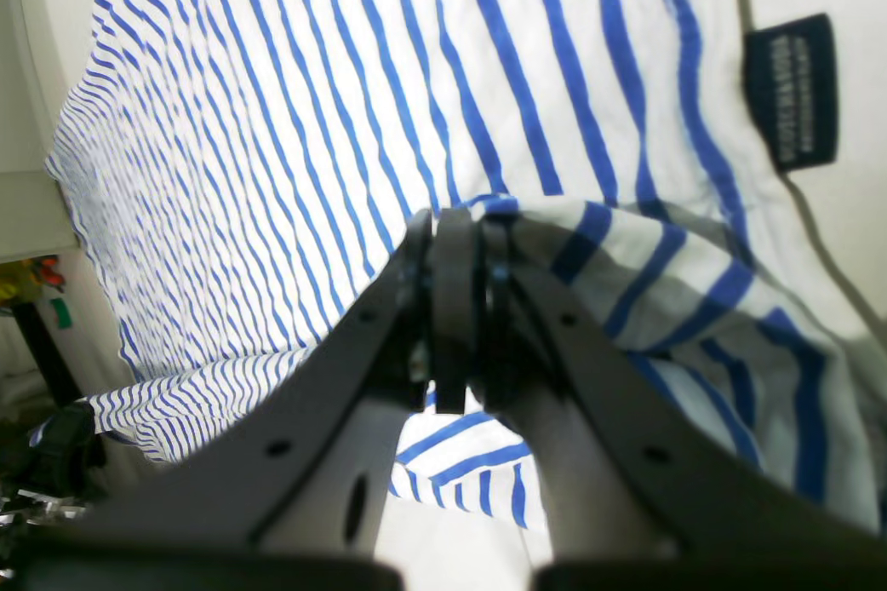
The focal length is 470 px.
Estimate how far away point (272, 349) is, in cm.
30.1
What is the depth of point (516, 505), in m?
0.189
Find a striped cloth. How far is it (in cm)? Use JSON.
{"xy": [299, 108], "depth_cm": 21.9}
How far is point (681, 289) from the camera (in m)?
0.112
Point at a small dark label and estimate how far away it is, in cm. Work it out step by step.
Location: (791, 81)
Opposite edges: (784, 25), (800, 168)
Span in the image = √((800 - 784)² + (168 - 25)²) = 144 px
True span ≈ 3.1 cm
Distance = focal length × true span / span in the image = 470 × 3.1 / 144 = 10.1 cm
